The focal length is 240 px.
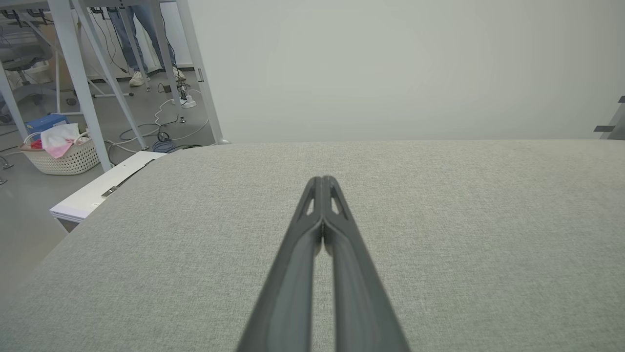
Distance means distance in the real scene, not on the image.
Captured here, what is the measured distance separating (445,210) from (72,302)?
16.16 inches

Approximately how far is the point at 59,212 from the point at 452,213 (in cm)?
91.8

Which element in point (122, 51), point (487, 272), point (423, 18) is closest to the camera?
point (487, 272)

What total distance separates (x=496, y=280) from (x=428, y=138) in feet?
1.848

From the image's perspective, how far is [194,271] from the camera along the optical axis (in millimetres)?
239

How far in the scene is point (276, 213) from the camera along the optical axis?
0.297 meters

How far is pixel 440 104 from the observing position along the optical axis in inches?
25.60

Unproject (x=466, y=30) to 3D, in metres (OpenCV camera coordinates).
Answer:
(0.362, -0.324, 0.544)

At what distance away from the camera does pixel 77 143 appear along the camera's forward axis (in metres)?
1.033

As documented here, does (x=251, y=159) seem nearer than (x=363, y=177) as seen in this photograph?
No

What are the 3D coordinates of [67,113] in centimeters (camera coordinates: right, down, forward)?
(-197.8, -43.9, 181.2)

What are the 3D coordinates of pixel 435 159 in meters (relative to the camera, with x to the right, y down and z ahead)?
(0.201, -0.014, 0.388)

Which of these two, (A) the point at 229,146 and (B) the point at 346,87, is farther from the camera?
(B) the point at 346,87

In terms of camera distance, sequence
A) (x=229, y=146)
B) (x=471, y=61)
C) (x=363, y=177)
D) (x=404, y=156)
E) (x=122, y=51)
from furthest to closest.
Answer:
1. (x=122, y=51)
2. (x=471, y=61)
3. (x=229, y=146)
4. (x=404, y=156)
5. (x=363, y=177)

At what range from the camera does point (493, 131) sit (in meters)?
0.688

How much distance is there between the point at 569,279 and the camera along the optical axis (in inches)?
8.20

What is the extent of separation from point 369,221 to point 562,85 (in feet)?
2.429

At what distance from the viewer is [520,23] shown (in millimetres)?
527

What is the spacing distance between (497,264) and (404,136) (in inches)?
20.93

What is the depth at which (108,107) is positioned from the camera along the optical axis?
6.257 ft

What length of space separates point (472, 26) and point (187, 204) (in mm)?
699

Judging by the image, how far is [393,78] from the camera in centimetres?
61.8

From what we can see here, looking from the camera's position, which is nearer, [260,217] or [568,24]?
[260,217]
